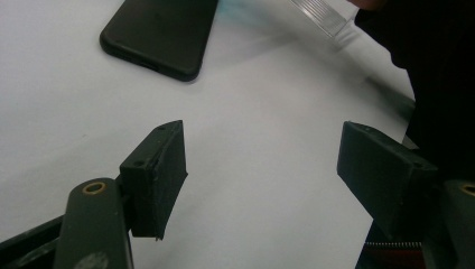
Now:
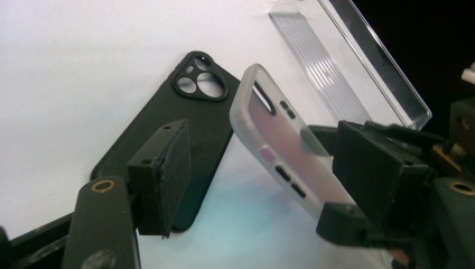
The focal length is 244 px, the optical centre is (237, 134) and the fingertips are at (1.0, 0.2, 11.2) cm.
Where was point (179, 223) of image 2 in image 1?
[186, 68]
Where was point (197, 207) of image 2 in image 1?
[200, 58]
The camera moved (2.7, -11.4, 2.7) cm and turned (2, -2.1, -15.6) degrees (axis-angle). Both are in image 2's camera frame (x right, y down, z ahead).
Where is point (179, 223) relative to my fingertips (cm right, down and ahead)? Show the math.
In image 1: (186, 68)
Lens distortion: small
With the camera's turn undone = (186, 68) rotated by (-2, 2.1, 15.6) degrees = (214, 67)
Parallax in y = 67 - 223 = -156 px
Pixels from centre = 67 - 134 = -67 px
Depth = (focal length * move down - pixels from centre * move ahead) / parallax = (244 * (-11.4) - (-67) * 2.7) / (-156) = (-2781.6 - (-180.9)) / (-156) = -2600.7 / (-156) = 16.7 cm
Right of the camera = (x - centre x) * depth / focal length = (179 - 237) * 16.7 / 244 = -4.0 cm
Down from the camera = (y - centre y) * depth / focal length = (223 - 134) * 16.7 / 244 = 6.1 cm
From the fingertips = (right, down, depth) - fingertips = (-4.0, 6.1, 16.7) - (1.0, 0.2, 11.2) = (-5.0, 5.9, 5.5) cm
Between the fingers? no
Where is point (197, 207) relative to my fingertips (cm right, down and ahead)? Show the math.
In image 1: (200, 58)
Lens distortion: small
With the camera's turn undone = (200, 58) rotated by (-2, 2.1, 15.6) degrees = (230, 62)
Parallax in y = 62 - 207 = -145 px
Pixels from centre = 62 - 134 = -72 px
Depth = (focal length * move down - pixels from centre * move ahead) / parallax = (244 * (-11.4) - (-72) * 2.7) / (-145) = (-2781.6 - (-194.4)) / (-145) = -2587.2 / (-145) = 17.8 cm
Right of the camera = (x - centre x) * depth / focal length = (197 - 237) * 17.8 / 244 = -2.9 cm
Down from the camera = (y - centre y) * depth / focal length = (207 - 134) * 17.8 / 244 = 5.3 cm
From the fingertips = (right, down, depth) - fingertips = (-2.9, 5.3, 17.8) - (1.0, 0.2, 11.2) = (-3.9, 5.1, 6.6) cm
Between the fingers? no
